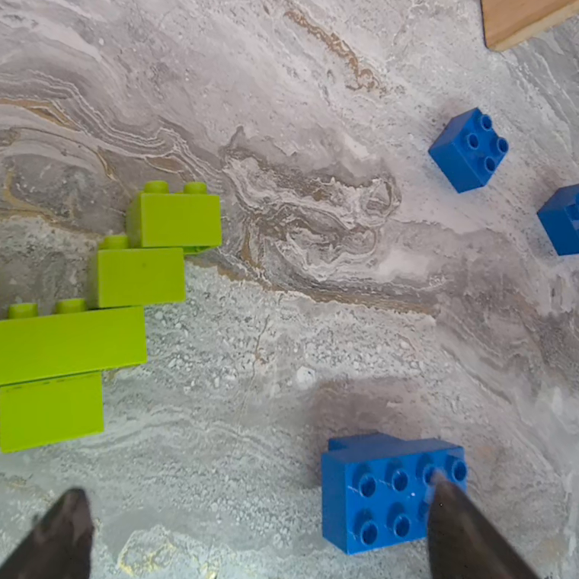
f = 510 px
Q: Is the 20 mm opening of the gripper too small for the small blue lego brick located at (468, 151)? (Y/N)
A: Y
Q: To place the wide blue studded brick located at (382, 468) at the horizontal centre of the image, should we move it left or right?
A: left
Q: Which 3D move takes the wide blue studded brick located at (382, 468) to the small blue lego brick located at (468, 151), stated as camera left/right, up/down and forward/back distances?
A: 64 mm right; 130 mm up; 72 mm forward
